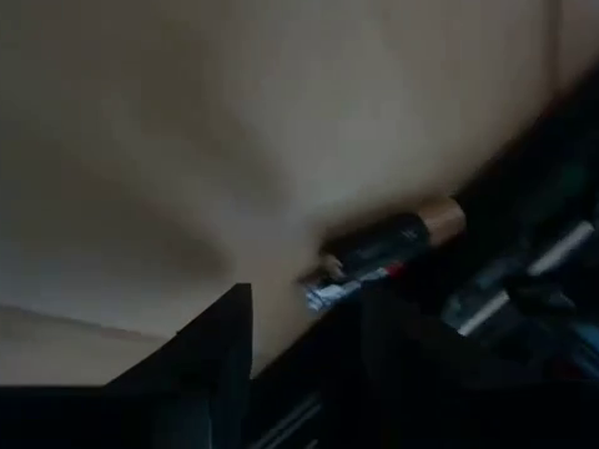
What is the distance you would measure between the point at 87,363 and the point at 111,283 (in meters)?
0.03

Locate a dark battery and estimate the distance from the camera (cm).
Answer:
[392,240], 12.7 cm

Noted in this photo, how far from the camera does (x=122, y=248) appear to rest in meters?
0.08

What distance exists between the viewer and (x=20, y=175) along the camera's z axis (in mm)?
64

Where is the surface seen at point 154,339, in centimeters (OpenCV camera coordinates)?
(-4.0, 3.2, 11.0)

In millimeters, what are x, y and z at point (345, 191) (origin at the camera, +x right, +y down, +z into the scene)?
(12, -9, 111)

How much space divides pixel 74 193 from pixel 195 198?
24 millimetres

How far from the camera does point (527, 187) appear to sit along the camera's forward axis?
0.460ft

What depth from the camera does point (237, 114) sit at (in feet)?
0.26

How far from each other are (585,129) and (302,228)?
0.10m

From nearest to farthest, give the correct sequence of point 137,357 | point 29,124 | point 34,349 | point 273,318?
point 29,124, point 34,349, point 137,357, point 273,318

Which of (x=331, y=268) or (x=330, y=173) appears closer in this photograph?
(x=330, y=173)

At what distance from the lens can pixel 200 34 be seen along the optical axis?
65mm

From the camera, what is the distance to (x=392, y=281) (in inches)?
5.72

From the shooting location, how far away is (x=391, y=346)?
0.280 feet

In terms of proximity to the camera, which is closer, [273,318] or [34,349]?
[34,349]

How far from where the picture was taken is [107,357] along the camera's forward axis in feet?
0.34
